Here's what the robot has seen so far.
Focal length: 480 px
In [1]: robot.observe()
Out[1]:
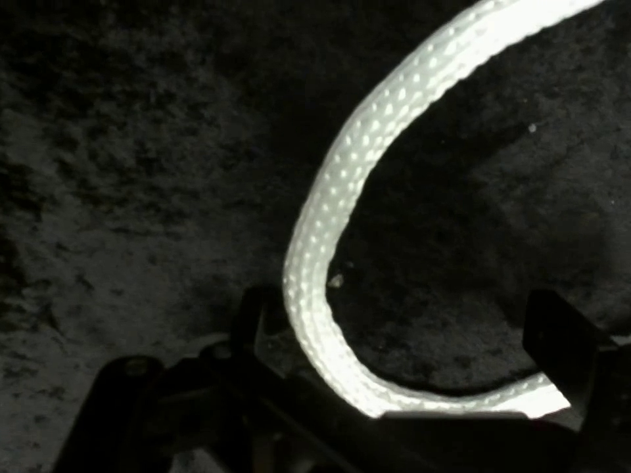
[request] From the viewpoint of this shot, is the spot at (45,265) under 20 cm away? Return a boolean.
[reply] True
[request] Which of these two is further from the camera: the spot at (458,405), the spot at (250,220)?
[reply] The spot at (458,405) is farther.
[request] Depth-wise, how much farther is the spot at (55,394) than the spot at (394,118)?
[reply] 4.1 cm farther.
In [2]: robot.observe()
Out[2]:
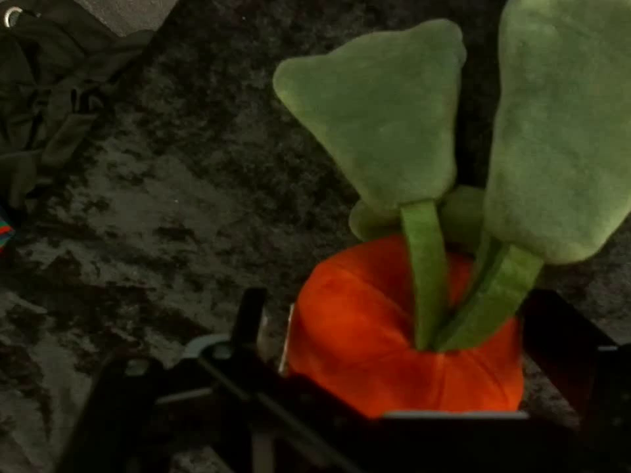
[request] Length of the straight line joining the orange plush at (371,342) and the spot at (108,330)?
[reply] approx 15.4 cm
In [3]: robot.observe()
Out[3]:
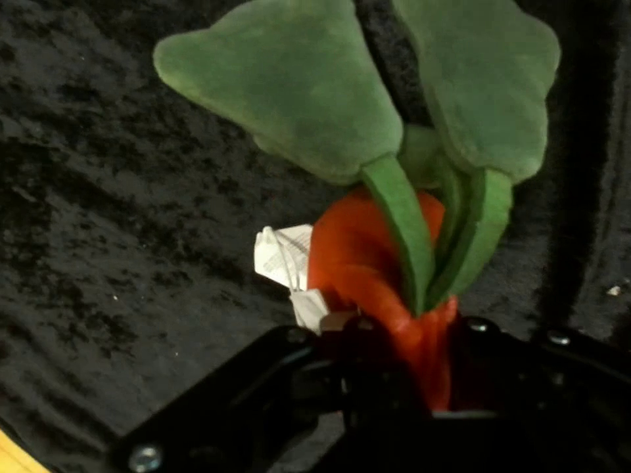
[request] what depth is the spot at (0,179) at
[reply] About 23.5 cm.
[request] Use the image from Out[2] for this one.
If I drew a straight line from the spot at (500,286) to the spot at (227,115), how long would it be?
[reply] I'd say 12.8 cm.
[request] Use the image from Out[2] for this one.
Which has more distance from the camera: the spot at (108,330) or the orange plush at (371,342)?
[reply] the spot at (108,330)
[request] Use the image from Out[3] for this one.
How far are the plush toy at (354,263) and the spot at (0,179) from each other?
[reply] The distance is about 19.3 cm.
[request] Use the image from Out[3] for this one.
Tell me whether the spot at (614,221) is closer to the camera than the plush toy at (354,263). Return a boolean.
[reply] False
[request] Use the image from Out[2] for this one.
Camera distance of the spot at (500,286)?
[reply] About 11.8 cm.
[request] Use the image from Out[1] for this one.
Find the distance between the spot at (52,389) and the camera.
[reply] Approximately 17.3 cm.
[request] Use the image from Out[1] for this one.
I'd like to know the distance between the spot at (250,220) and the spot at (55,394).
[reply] I get 10.0 cm.
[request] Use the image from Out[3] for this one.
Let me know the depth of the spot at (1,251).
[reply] The camera is 25.0 cm from the spot at (1,251).
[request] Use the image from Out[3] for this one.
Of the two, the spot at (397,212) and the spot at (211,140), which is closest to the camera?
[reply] The spot at (397,212), it seems.
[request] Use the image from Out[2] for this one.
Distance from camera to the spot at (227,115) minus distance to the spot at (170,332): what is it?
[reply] Roughly -3.4 cm.
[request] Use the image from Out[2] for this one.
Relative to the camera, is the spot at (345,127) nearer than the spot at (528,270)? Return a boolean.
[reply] False
